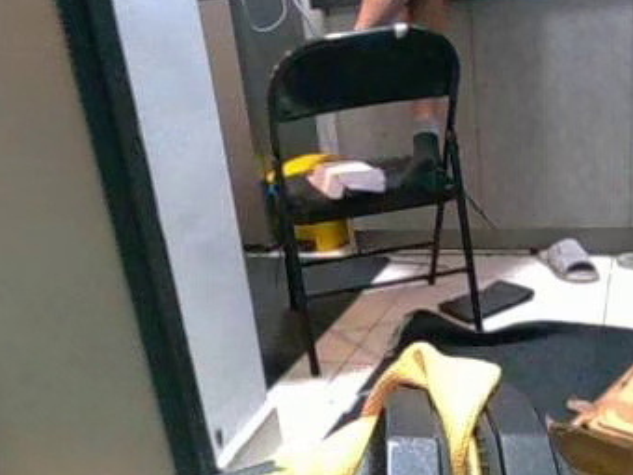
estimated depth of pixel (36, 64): 97.6 centimeters.
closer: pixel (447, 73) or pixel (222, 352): Pixel (222, 352).
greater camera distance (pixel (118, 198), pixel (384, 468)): Pixel (118, 198).
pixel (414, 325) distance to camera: 174.0 centimeters.
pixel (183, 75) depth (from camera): 114.3 centimeters.
